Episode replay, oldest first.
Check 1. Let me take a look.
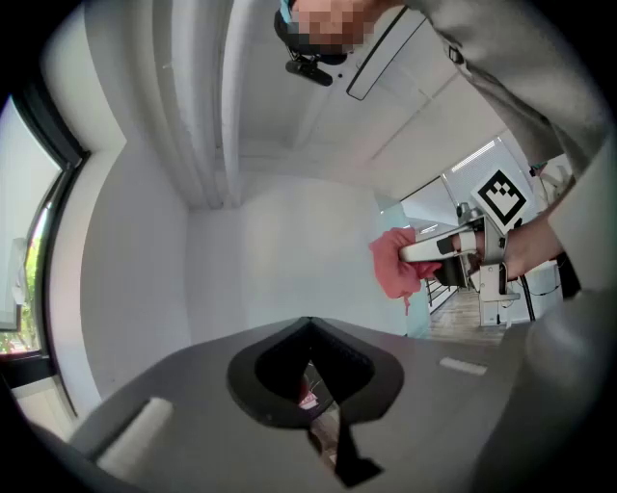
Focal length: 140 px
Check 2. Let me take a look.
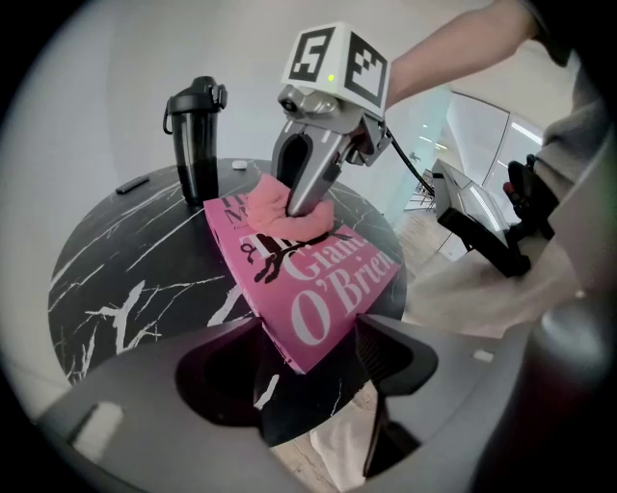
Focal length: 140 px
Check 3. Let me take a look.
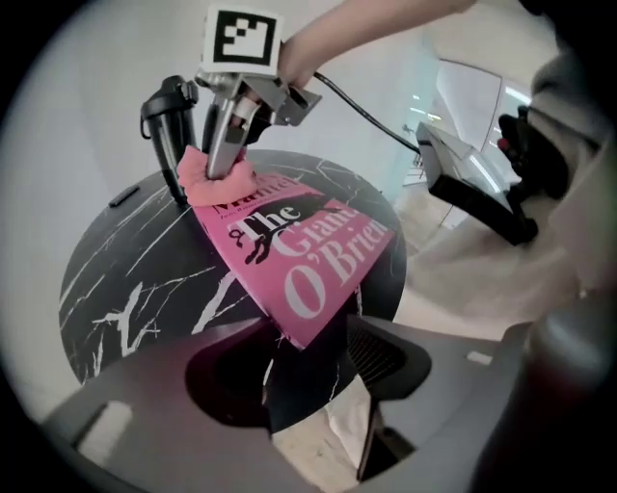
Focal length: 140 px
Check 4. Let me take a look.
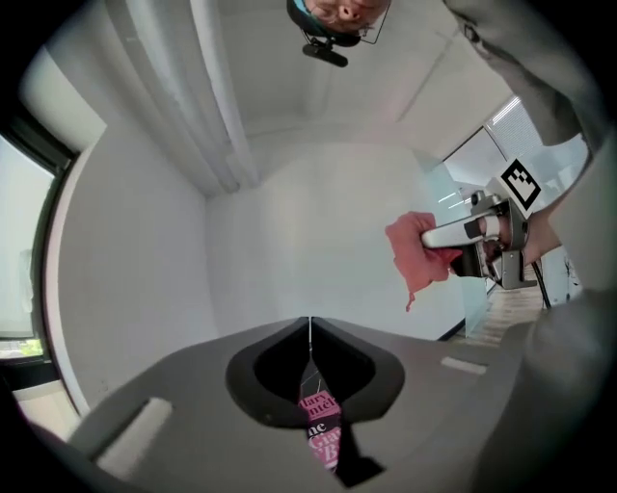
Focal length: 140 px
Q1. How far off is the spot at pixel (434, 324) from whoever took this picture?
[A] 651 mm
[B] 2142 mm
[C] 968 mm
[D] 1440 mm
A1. C

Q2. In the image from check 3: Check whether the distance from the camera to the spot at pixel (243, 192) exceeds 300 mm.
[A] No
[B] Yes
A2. A

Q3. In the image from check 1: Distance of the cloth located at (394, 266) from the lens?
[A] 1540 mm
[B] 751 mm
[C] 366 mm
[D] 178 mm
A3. D

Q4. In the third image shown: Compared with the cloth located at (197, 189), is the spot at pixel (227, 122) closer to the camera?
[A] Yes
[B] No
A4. A

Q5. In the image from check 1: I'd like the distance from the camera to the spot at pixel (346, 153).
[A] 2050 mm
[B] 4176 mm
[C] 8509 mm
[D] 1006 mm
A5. A

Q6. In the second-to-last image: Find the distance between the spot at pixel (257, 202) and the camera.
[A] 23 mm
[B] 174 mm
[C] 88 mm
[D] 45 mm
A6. B

